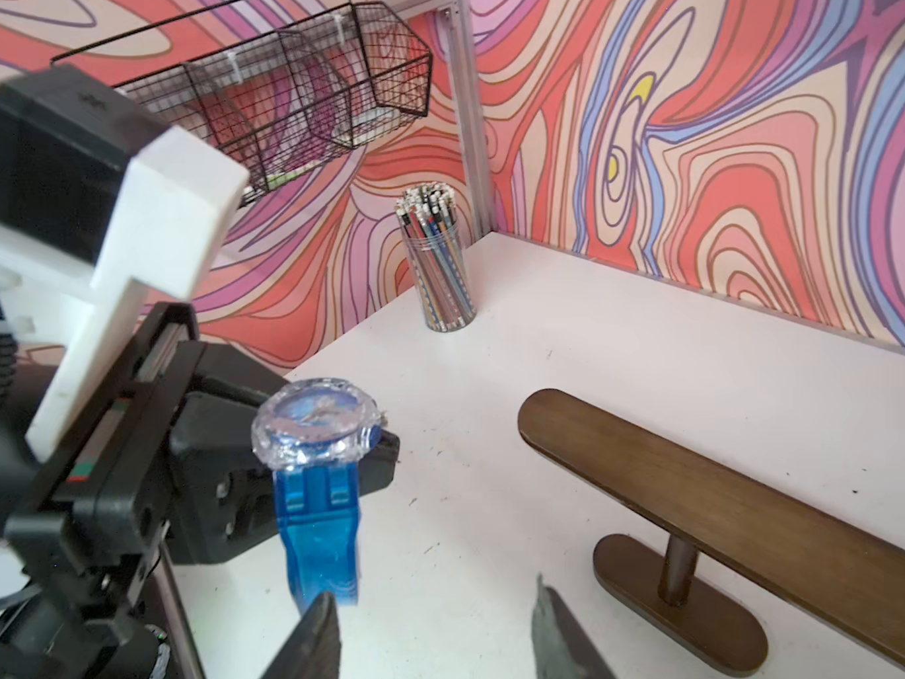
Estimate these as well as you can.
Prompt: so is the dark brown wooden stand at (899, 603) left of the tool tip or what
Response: no

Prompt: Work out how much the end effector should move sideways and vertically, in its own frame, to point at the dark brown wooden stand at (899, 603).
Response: right by 211 millimeters / down by 97 millimeters

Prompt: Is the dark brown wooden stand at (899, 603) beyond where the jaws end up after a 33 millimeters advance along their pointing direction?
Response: yes

